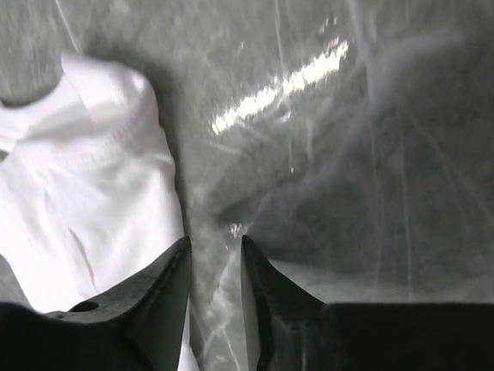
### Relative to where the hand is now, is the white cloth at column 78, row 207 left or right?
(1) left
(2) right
(1)

